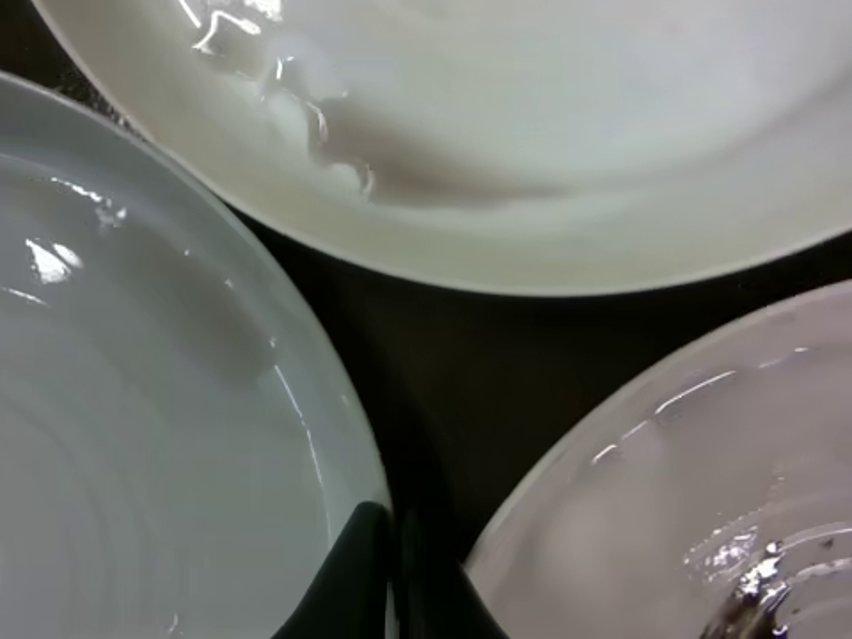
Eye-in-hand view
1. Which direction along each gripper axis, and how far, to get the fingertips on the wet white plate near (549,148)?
2.8 centimetres to the right / 5.6 centimetres up / 3.4 centimetres forward
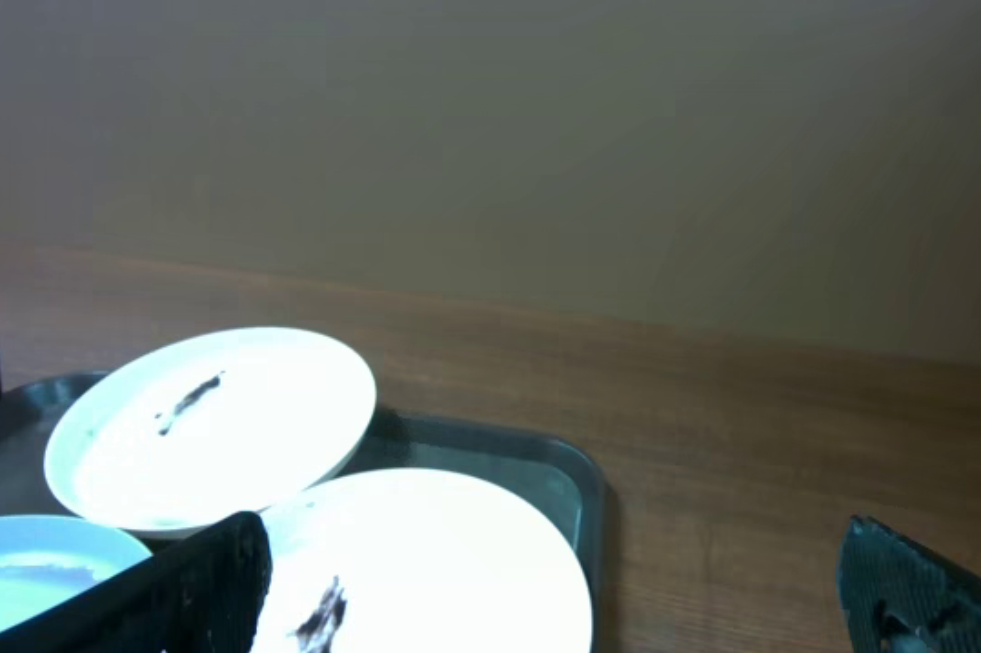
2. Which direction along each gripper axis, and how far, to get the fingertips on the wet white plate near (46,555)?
25.0 centimetres to the left / 15.1 centimetres down / 14.0 centimetres forward
